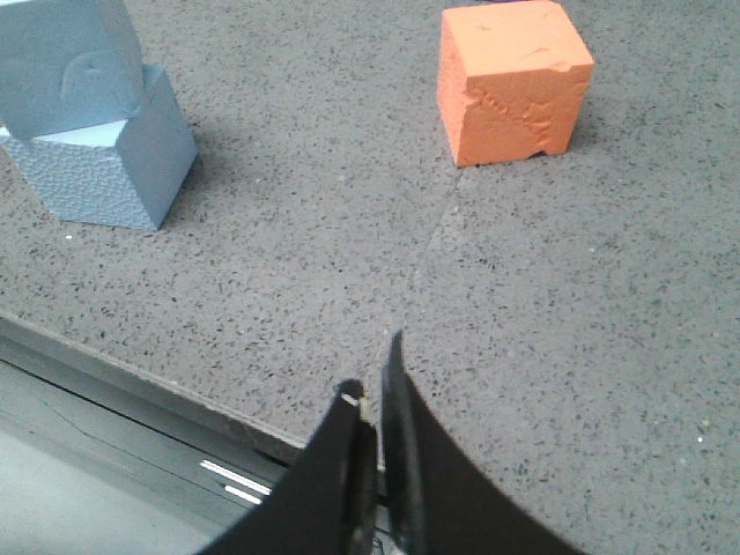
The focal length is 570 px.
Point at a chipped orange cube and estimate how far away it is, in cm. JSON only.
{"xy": [511, 79], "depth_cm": 27.6}
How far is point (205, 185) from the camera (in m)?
0.322
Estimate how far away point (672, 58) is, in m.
0.370
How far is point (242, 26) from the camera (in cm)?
41.4
